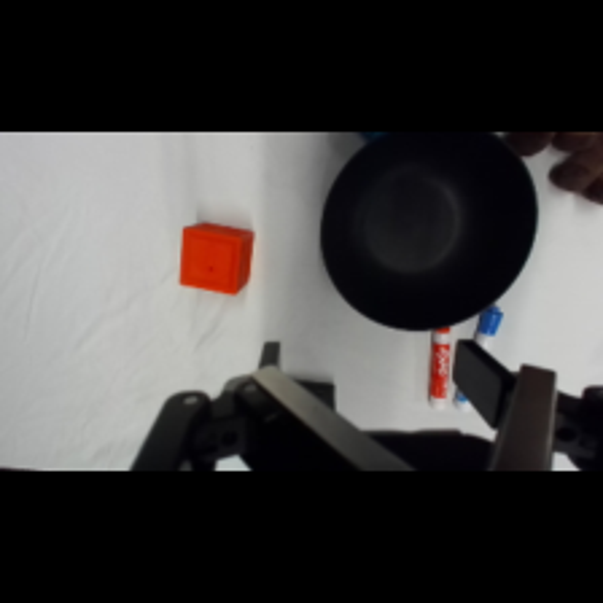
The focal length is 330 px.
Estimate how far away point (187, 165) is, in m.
0.33
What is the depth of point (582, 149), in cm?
28.3
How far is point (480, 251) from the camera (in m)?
0.31
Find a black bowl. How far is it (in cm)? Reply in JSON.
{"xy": [423, 230], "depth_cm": 32.6}
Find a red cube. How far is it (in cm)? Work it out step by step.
Location: (214, 259)
Endpoints: (212, 289), (219, 228)
Apparent span = √((219 - 212)² + (289 - 228)²) = 61 px
True span ≈ 5.8 cm
Depth = focal length · true span / apparent span = 330 · 5.8 / 61 = 31.4 cm
